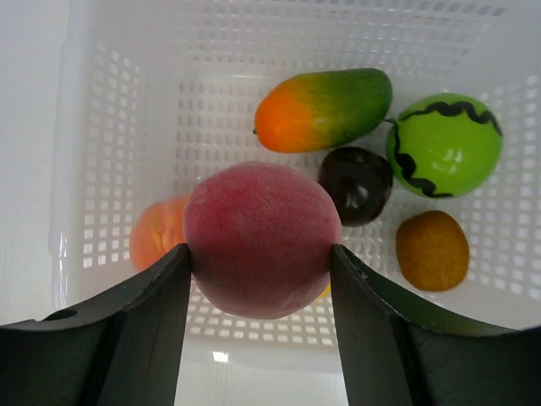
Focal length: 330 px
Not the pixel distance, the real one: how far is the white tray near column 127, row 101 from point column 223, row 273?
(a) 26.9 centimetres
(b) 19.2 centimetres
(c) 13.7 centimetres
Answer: b
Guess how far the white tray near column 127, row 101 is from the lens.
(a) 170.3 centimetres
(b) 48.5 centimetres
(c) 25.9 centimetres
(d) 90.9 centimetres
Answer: c
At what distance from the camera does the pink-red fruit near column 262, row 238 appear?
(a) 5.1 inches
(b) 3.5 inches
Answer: a
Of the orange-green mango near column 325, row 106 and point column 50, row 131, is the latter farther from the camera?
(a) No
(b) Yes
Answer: b
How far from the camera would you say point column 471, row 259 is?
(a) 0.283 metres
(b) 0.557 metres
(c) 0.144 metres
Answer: a
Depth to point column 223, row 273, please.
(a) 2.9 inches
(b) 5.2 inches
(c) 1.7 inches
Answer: b
